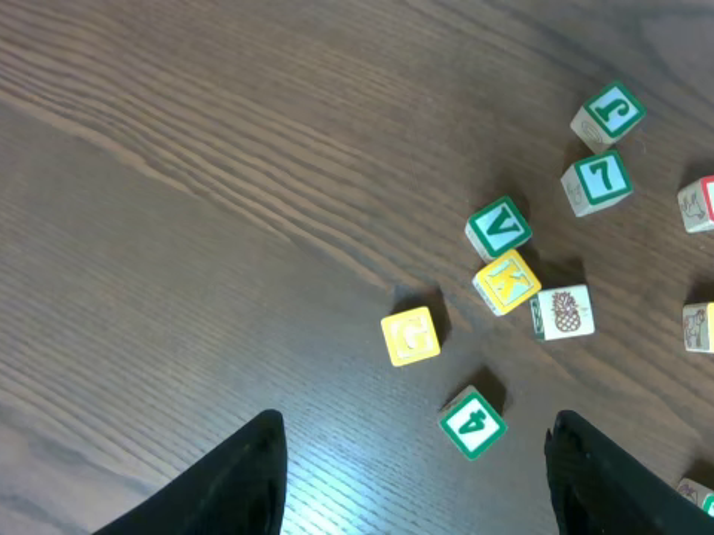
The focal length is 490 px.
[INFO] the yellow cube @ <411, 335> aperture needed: 3.0 centimeters
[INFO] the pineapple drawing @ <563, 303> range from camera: 29.0 centimeters
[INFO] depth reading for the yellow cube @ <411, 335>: 29.2 centimeters
